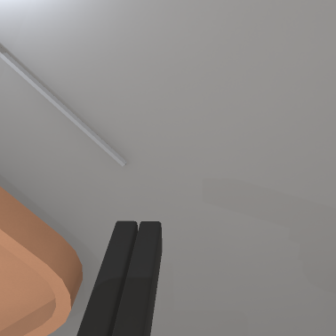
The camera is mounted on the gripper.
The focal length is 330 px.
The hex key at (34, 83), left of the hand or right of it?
left

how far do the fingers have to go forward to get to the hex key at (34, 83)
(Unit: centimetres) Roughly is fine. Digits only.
4

